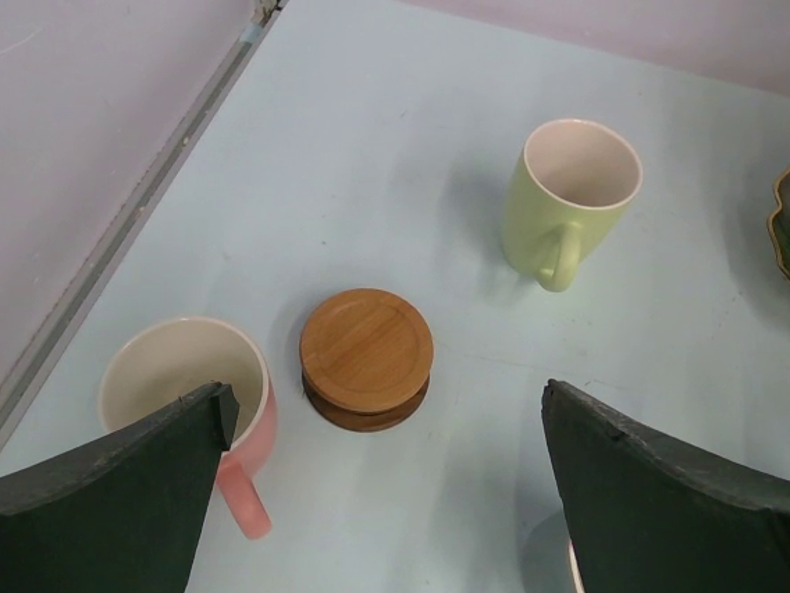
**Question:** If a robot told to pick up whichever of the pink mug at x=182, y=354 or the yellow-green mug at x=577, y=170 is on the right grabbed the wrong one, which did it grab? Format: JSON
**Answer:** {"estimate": "the pink mug"}

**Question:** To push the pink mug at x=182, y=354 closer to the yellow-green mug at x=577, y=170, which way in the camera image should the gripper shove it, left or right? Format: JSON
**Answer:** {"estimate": "right"}

